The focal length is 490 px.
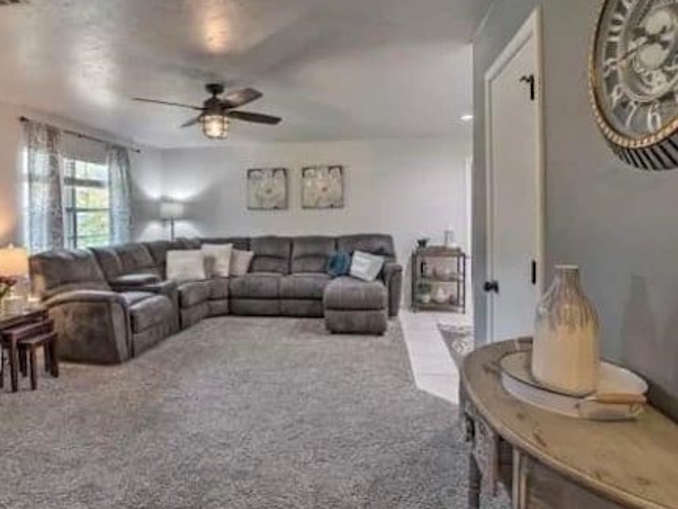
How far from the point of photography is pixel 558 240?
1766 mm

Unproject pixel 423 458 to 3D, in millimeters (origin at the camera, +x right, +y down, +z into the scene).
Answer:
(429, 1053, 2672)

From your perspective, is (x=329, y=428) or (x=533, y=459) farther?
(x=329, y=428)

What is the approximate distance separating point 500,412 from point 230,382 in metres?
3.06

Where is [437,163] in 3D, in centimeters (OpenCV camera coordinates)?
(139, -132, 716)

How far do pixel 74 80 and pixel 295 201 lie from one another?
4.06 meters

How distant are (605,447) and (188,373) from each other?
3597 millimetres

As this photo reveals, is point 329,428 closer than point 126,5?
No

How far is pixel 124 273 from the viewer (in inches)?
223

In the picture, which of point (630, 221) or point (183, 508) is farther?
point (183, 508)

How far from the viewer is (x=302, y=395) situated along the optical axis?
11.8 ft

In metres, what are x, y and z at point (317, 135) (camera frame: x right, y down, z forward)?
(-0.32, -1.65, 6.72)

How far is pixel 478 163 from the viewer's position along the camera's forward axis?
10.2 ft

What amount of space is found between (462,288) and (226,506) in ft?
17.6

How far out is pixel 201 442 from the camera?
2.80 meters

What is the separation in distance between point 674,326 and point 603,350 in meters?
0.33

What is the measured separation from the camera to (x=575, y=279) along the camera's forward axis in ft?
3.79

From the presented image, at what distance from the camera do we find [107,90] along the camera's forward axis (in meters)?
4.04

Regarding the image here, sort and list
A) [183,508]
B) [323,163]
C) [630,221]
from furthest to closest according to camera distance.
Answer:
[323,163]
[183,508]
[630,221]

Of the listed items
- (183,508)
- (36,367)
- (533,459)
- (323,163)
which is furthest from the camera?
(323,163)

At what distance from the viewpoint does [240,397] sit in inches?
139

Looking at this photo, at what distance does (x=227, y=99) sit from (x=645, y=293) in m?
3.25

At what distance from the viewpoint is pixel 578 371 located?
1104 mm
